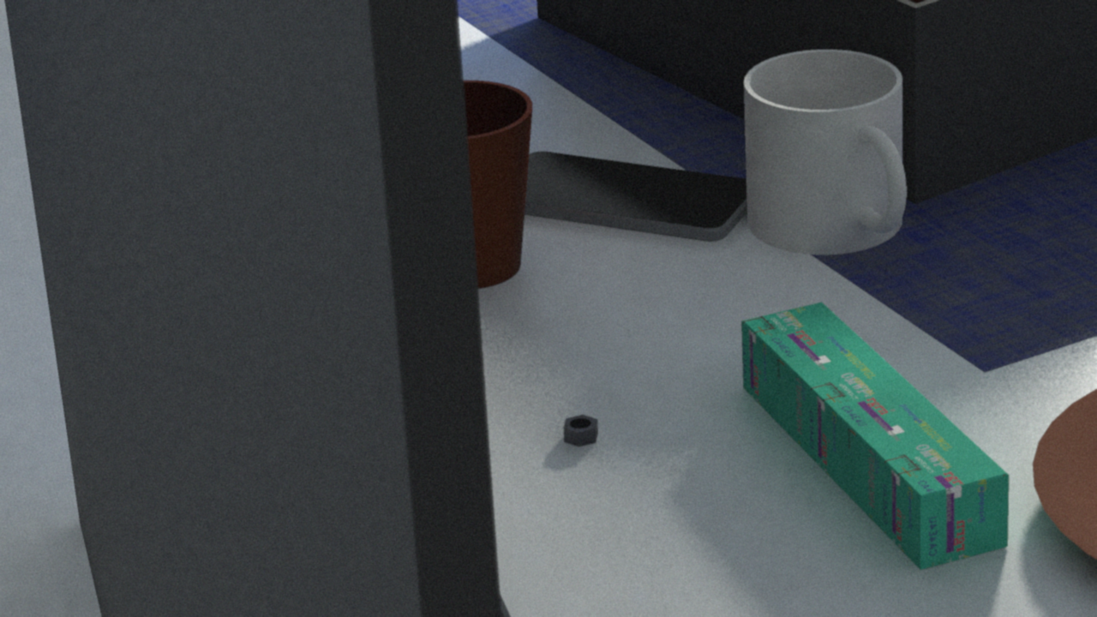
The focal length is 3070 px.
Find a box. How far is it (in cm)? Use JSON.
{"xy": [876, 435], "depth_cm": 144.1}
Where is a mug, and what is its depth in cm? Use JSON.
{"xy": [824, 153], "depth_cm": 167.3}
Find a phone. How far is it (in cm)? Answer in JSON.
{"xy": [634, 196], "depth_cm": 176.2}
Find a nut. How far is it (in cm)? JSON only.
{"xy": [580, 430], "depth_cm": 152.4}
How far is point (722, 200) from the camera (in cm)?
175.2
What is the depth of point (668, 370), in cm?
159.3
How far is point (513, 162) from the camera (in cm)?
165.6
